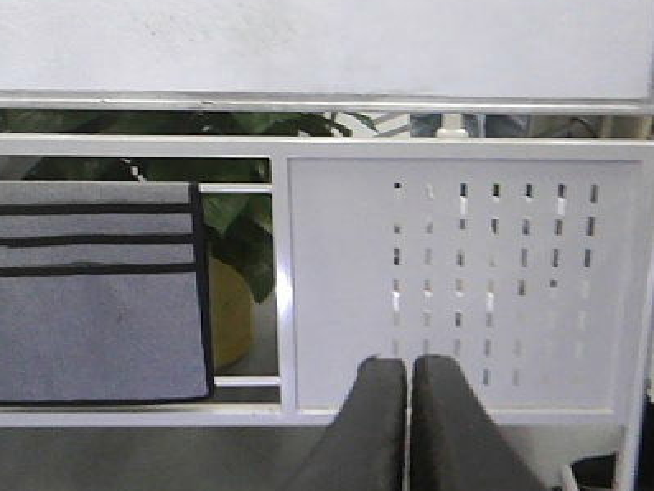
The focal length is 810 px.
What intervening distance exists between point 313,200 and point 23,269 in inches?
13.61

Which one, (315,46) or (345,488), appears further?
(315,46)

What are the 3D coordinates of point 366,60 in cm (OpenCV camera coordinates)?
(4.3, -20.3, 89.0)

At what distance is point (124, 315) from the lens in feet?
3.330

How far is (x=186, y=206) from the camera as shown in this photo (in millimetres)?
959

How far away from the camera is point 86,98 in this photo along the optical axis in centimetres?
92.3

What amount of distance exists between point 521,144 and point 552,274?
0.570ft

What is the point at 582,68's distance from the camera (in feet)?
2.885

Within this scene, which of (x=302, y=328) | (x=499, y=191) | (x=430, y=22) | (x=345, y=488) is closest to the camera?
(x=345, y=488)

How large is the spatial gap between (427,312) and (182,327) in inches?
11.74

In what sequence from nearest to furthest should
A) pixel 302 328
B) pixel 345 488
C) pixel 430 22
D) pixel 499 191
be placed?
pixel 345 488, pixel 430 22, pixel 499 191, pixel 302 328

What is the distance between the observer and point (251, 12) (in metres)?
0.877

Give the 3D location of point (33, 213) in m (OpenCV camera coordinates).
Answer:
(-0.331, -0.037, 0.971)

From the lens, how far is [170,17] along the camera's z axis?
885 mm

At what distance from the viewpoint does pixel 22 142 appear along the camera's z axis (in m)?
0.939

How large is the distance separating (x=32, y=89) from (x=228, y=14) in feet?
0.759

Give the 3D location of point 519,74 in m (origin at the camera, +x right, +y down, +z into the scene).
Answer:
(0.213, -0.189, 0.887)

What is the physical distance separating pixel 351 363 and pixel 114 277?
304 millimetres

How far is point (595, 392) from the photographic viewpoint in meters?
1.034

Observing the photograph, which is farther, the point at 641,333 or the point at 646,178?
the point at 641,333

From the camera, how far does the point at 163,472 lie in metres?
1.597

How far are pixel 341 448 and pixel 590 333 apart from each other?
3.184 ft
